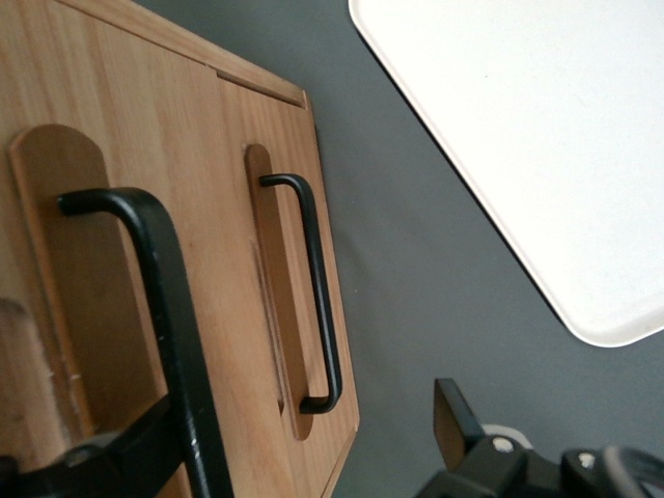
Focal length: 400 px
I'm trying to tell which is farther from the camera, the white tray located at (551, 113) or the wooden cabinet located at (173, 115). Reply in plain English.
That would be the white tray.
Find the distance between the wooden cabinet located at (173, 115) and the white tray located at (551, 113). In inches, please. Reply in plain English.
I get 11.3 in.
